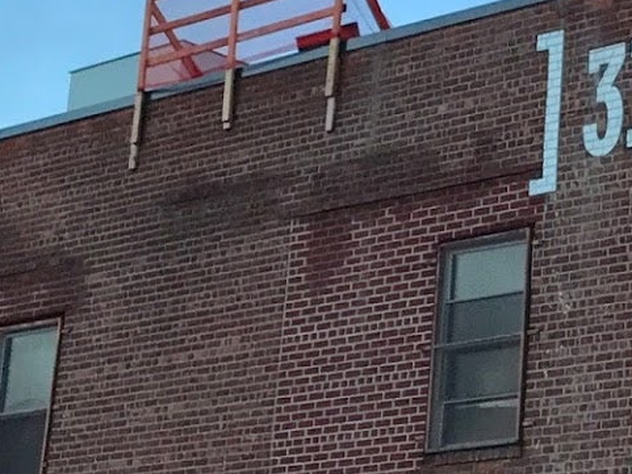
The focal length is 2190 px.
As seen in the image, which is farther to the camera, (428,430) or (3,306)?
(3,306)

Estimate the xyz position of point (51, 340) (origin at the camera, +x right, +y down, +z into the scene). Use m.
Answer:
(-2.43, 0.97, 20.65)

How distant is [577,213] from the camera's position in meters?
16.8

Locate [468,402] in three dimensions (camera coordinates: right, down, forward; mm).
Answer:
(1193, 1300, 17170)

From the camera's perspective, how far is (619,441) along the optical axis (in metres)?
15.9

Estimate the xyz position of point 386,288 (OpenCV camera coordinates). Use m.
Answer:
(0.58, 0.42, 17.95)

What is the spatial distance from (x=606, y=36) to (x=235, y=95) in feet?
13.5

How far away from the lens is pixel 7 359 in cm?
2103

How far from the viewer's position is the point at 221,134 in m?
19.8

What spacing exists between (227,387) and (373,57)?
3.09 metres

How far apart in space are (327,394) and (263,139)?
2.61 meters

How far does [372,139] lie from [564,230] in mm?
2328

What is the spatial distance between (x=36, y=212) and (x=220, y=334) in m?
2.98

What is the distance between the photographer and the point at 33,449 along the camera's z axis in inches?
804

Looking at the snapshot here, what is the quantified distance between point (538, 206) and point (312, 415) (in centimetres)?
267

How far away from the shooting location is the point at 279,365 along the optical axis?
18524 mm

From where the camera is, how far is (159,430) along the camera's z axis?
63.2 feet

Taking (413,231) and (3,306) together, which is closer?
(413,231)

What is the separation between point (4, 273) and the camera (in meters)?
21.2

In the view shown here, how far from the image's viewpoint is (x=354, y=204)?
18454mm
